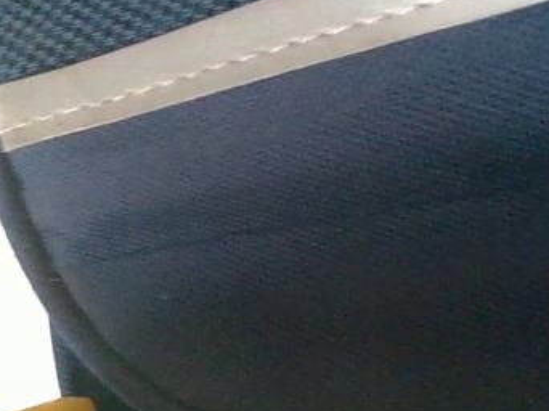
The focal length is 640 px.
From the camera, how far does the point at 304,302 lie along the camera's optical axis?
0.078m

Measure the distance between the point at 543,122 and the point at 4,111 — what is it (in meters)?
0.069

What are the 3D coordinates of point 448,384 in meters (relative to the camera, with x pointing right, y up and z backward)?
(0.021, -0.021, -0.077)

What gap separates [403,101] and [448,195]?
12 millimetres

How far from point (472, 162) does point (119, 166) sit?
0.044m

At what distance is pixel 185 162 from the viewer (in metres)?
0.079

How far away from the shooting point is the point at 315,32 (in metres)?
0.076

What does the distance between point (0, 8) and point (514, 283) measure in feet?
0.251

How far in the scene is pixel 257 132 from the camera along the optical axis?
0.249ft

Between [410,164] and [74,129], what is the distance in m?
0.043

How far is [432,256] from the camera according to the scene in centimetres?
7.5

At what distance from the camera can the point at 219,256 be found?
0.080m

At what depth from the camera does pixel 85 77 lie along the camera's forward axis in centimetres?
8.2

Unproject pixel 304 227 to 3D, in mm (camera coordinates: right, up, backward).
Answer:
(4, -3, -76)

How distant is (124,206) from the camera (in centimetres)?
8.3

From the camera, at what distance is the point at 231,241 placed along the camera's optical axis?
79mm

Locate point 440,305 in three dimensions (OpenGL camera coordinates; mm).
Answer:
(20, -12, -76)
